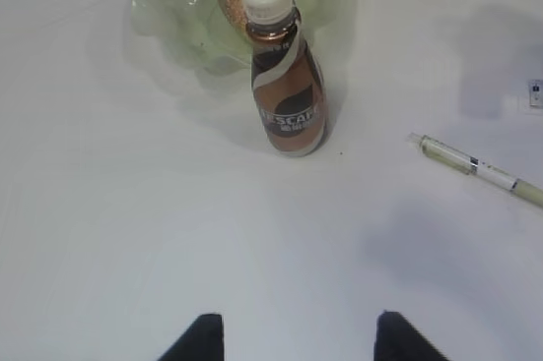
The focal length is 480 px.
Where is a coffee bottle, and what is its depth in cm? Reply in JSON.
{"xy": [287, 83], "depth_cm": 35.3}
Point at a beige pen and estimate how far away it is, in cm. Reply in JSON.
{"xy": [432, 148], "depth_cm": 41.4}
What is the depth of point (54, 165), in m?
0.481
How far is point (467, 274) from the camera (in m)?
0.377
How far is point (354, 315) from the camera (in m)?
0.378
